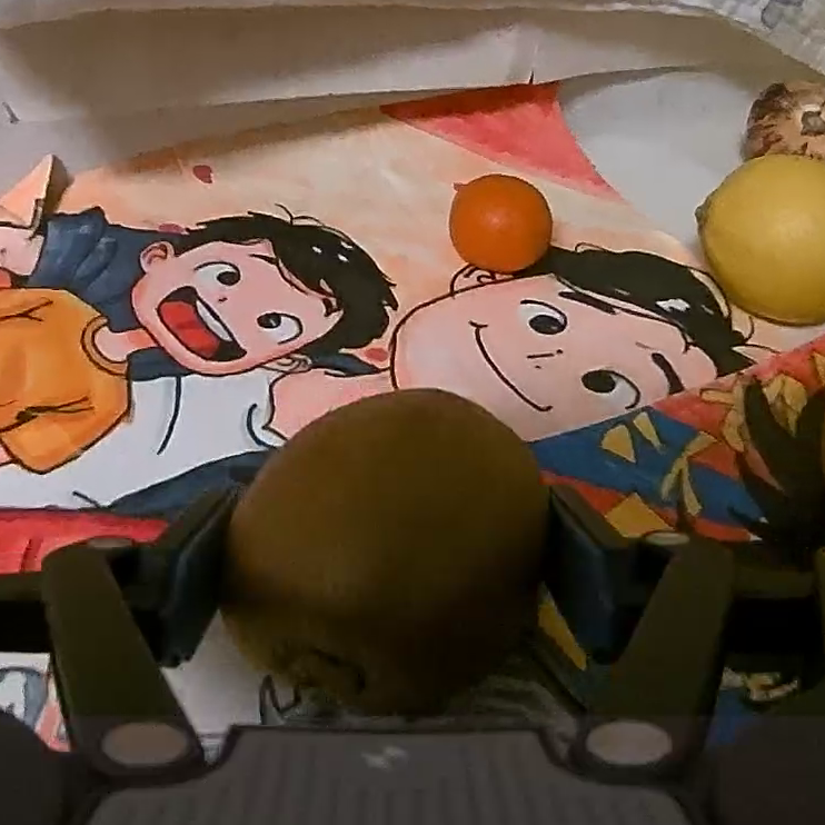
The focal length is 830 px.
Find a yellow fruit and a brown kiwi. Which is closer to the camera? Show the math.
Yellow fruit: pixel (789, 232), depth ≈ 23.1 cm
Brown kiwi: pixel (381, 549), depth ≈ 12.3 cm
Compare the depths: 12.3 < 23.1
Closer to the camera: brown kiwi
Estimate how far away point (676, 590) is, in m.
0.09
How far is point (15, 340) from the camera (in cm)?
22.1
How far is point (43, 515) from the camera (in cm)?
17.6
